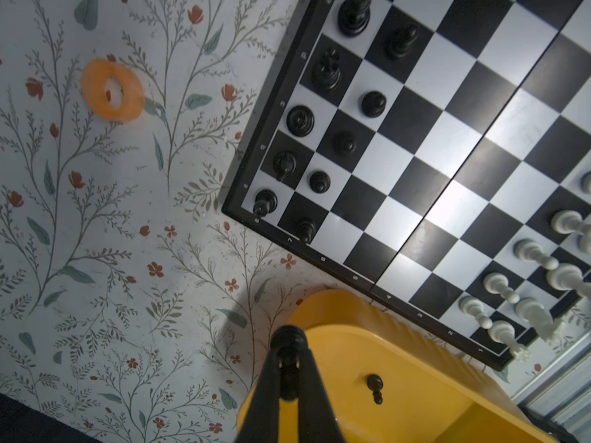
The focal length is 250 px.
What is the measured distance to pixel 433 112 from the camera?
6.80 inches

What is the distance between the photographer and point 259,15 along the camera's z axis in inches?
7.00

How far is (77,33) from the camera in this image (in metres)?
0.189

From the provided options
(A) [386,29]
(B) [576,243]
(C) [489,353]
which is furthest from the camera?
(C) [489,353]

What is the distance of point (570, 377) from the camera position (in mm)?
246

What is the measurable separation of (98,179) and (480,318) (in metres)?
0.341

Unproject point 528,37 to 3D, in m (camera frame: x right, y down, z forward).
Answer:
(0.143, -0.106, 0.157)

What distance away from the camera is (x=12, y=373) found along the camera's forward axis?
309 mm

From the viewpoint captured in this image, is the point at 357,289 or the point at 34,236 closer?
the point at 357,289

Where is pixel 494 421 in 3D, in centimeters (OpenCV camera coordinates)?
(19.8, 18.6, 25.3)

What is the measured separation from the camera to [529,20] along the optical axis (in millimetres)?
155

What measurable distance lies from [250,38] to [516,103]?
0.612 ft

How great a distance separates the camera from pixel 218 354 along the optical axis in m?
0.272

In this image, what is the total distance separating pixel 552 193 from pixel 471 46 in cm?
11.2

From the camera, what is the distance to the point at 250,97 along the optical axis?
194 mm

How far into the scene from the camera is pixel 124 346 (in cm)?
28.0

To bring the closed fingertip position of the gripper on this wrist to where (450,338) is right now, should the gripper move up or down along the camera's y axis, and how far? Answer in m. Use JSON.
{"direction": "down", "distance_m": 0.045}

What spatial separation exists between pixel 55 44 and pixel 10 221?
0.173m

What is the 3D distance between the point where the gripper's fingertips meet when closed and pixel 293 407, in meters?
0.221

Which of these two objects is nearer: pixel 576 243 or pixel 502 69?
pixel 502 69

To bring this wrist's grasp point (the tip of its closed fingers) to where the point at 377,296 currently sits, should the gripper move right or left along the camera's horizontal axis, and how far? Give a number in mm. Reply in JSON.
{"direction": "right", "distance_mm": 74}

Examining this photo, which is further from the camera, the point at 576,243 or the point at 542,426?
the point at 542,426

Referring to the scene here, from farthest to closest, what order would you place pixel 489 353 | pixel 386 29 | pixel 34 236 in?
pixel 34 236 → pixel 489 353 → pixel 386 29

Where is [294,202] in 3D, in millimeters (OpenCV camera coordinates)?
(-1, -14, 199)

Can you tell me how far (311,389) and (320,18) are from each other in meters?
0.191

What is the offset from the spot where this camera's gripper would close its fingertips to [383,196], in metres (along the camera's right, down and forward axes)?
(0.071, -0.069, 0.098)

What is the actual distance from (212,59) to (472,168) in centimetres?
20.6
